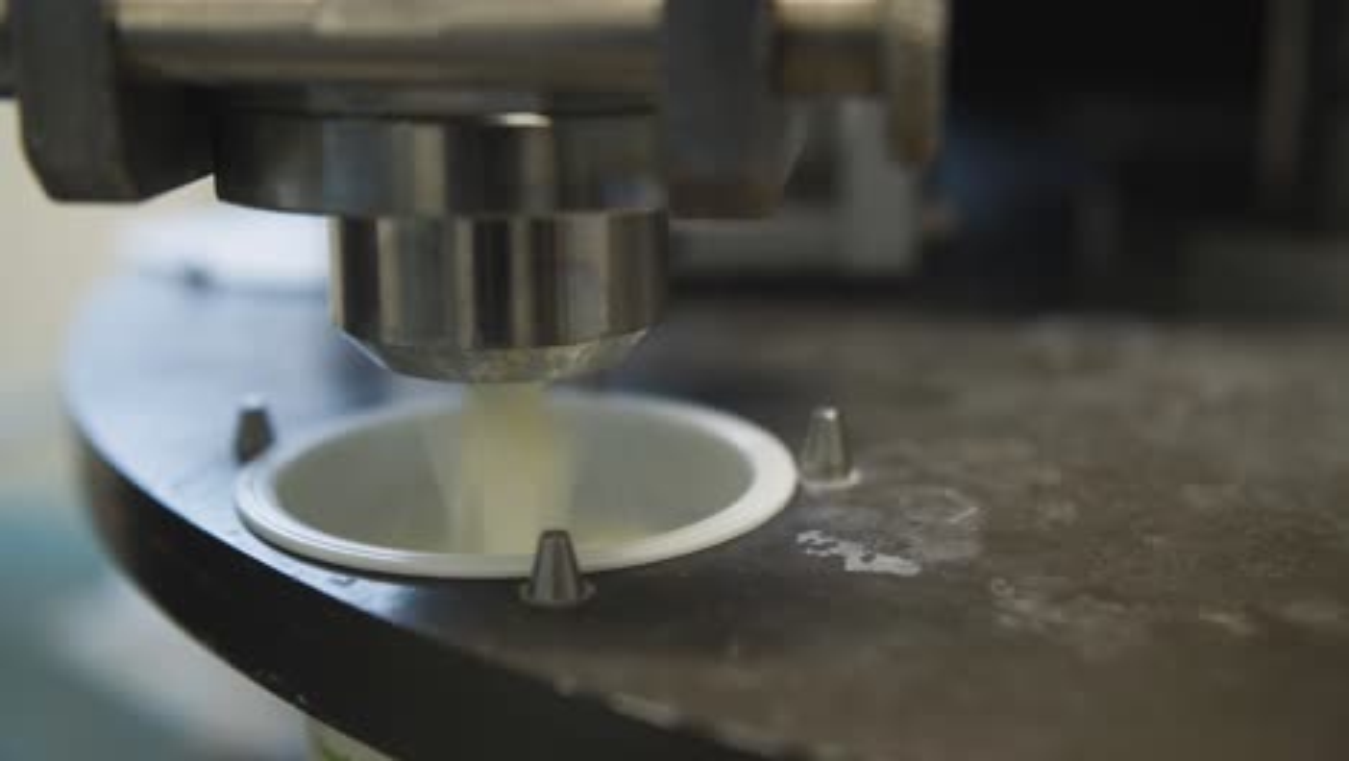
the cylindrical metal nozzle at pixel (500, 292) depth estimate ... 37cm
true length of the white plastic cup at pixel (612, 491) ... 10cm
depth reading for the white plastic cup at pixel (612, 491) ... 46cm
